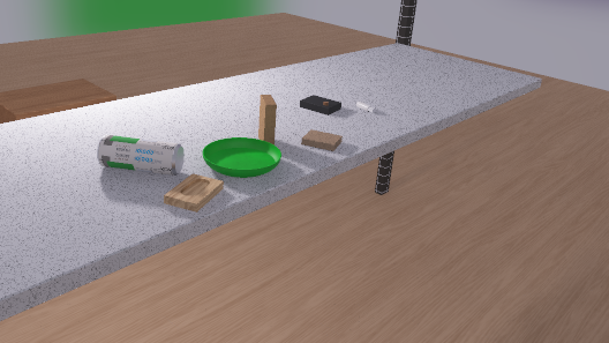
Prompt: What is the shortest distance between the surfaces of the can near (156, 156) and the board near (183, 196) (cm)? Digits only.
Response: 2.6

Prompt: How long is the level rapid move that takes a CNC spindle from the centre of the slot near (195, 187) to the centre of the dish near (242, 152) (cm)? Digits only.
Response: 13.7

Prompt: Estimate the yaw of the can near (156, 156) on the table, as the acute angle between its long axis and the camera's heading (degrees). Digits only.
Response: 85

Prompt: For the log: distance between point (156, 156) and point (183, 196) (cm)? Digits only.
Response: 10.4

